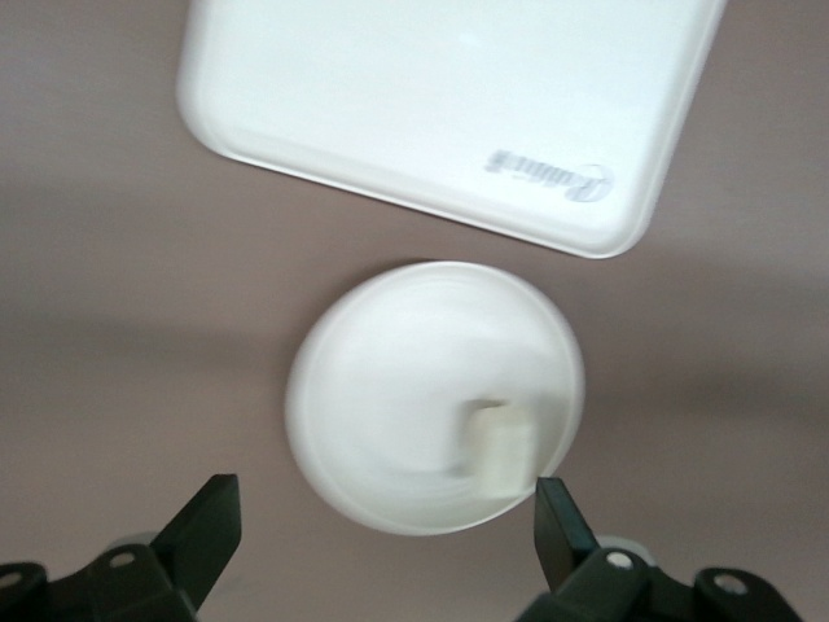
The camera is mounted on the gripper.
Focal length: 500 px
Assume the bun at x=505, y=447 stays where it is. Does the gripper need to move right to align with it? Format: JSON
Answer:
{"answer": true}
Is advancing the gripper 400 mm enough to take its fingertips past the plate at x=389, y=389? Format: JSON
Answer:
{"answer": true}
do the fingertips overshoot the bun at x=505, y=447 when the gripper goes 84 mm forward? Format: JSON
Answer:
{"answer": false}
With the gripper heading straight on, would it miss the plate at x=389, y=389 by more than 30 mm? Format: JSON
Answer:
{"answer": false}
